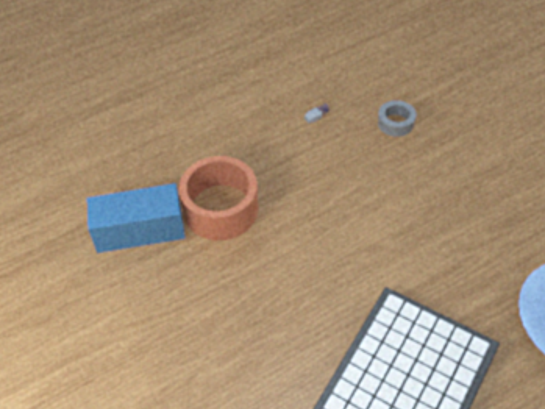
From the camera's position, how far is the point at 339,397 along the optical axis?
73.9 centimetres

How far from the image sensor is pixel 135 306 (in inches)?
32.21

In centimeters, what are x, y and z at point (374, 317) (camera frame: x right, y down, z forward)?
(10.8, 12.1, 79.2)

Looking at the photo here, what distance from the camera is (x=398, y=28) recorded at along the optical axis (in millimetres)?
1095

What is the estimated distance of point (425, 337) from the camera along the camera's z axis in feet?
2.538

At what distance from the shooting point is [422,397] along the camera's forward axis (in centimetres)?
73.6

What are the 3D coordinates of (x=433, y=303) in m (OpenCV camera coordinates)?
(0.176, 0.109, 0.817)

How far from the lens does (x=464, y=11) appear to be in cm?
111.5

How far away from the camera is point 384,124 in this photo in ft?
3.138

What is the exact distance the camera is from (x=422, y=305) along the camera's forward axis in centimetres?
80.0

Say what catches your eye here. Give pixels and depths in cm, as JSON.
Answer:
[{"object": "block", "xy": [135, 217], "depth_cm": 82.7}]
